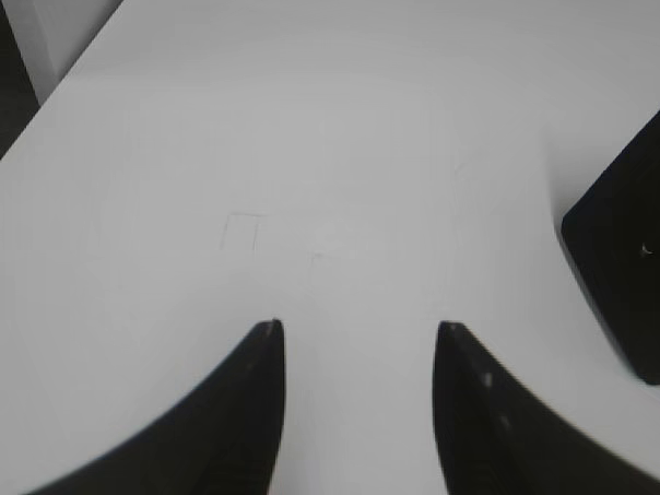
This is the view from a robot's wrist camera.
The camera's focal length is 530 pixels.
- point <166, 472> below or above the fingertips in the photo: below
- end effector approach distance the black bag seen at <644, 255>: 18.4 centimetres
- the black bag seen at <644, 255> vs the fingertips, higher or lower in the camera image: higher
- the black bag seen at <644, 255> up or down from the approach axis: down
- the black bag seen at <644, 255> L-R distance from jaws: right by 16.4 centimetres
